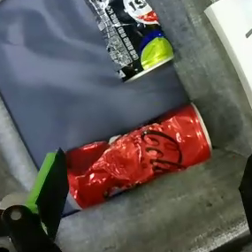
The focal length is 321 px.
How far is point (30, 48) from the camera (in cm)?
28.5
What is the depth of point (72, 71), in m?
0.287
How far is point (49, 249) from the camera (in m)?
0.085
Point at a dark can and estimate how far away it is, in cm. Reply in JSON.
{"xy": [123, 10], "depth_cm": 24.2}
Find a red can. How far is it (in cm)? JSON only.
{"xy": [140, 155], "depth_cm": 25.1}
